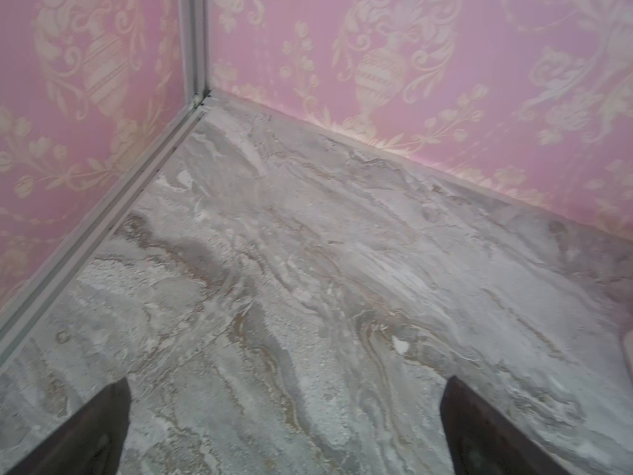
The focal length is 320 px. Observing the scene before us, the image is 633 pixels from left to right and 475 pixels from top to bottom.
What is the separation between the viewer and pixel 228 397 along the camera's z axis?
0.327m

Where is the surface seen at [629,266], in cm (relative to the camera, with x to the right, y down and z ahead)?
(51.3, 4.1, 59.2)

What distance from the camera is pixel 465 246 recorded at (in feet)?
1.712

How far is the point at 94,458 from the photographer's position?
79 mm

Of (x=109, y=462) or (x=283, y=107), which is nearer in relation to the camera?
(x=109, y=462)

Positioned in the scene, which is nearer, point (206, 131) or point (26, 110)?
point (26, 110)

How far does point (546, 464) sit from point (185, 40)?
0.632 metres

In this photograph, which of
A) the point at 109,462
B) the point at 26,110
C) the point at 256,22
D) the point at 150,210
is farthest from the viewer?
the point at 256,22

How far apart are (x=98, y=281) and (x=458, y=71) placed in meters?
0.566

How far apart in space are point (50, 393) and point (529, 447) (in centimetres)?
37.5

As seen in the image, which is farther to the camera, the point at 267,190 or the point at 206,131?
the point at 206,131

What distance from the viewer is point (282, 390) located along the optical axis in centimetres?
34.5

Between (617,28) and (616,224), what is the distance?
1.121 ft

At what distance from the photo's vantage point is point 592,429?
416mm

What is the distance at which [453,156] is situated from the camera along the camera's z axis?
0.608 metres

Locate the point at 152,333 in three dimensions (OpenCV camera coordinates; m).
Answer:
(-0.178, 0.096, 0.337)

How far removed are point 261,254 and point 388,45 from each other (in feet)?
1.173

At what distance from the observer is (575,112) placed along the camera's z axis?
0.509m

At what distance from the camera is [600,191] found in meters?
0.595

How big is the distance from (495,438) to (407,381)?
0.332 meters

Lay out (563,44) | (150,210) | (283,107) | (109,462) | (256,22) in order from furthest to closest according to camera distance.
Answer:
(283,107) → (256,22) → (563,44) → (150,210) → (109,462)

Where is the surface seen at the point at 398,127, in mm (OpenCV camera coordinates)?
(145, -189, 589)

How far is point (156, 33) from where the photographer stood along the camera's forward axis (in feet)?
1.443
